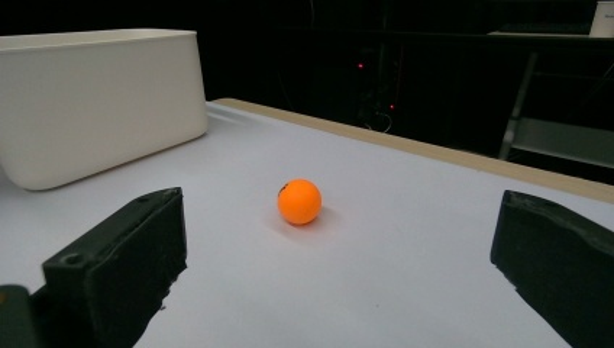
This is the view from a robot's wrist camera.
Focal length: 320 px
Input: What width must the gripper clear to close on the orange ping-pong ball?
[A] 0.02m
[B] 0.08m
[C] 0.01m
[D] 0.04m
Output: D
